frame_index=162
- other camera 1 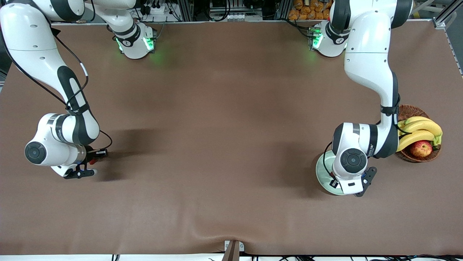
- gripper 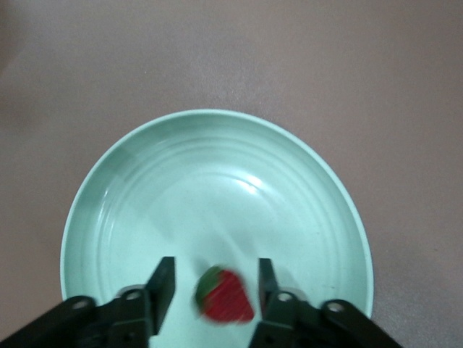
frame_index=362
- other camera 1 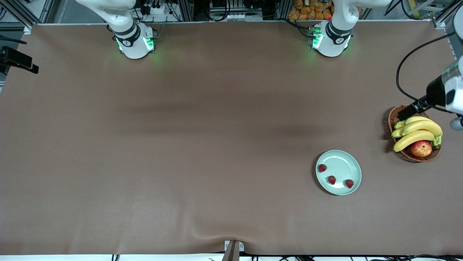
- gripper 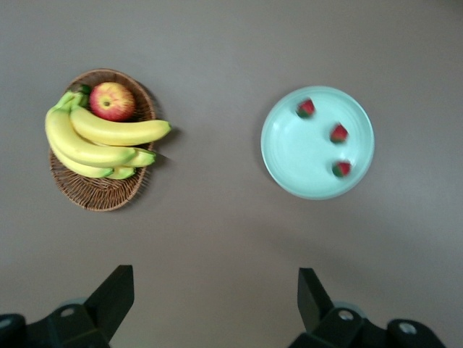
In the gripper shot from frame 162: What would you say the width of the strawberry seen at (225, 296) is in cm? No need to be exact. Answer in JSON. {"answer_cm": 3}
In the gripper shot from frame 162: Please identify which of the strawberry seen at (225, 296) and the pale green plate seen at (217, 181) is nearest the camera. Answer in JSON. {"answer": "strawberry"}
